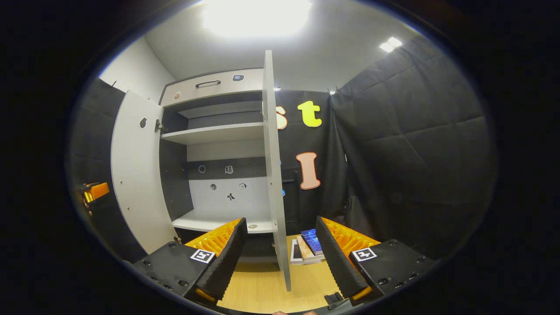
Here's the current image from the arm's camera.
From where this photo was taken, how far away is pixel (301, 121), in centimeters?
About 107.1 centimeters.
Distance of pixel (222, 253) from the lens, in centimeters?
About 7.3 centimeters.
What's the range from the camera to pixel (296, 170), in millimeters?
About 1004 millimeters.
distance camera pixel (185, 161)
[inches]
About 23.8 inches.
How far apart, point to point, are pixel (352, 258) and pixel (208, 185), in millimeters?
About 738 millimeters.
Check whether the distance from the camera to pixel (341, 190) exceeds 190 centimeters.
Nope.
